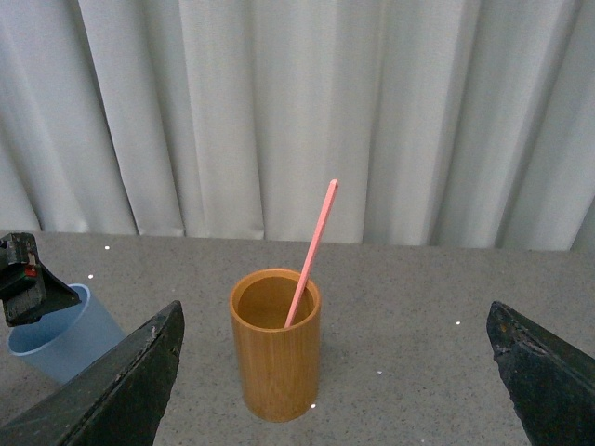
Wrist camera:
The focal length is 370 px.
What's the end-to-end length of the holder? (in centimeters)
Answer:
14.6
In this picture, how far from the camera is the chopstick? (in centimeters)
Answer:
33.8
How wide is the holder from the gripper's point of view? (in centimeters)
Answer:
7.4
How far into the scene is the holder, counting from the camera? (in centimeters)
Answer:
32.0
